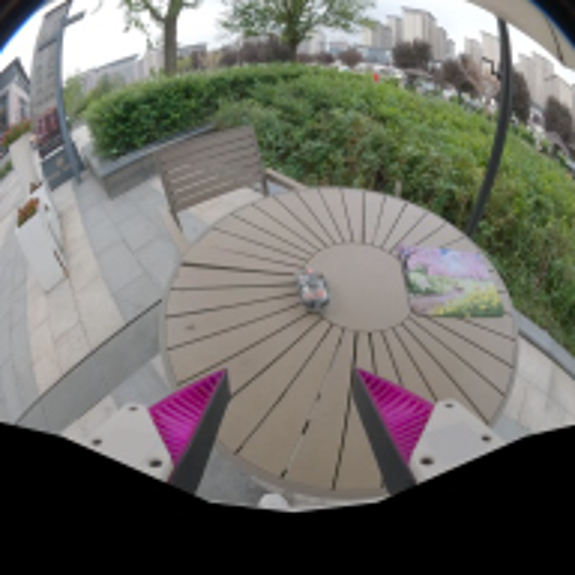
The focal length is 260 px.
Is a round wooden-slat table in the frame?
Yes
